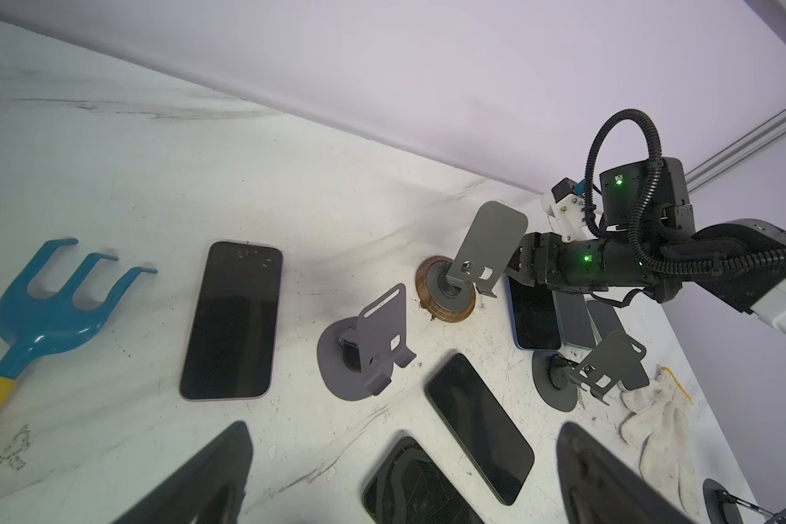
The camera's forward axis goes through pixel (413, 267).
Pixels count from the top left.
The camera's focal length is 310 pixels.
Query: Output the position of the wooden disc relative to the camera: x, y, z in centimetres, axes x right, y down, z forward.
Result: [4.2, 5.7, 39.9]
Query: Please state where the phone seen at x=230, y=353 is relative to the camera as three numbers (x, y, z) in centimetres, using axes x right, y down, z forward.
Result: [-16.5, 7.5, 28.2]
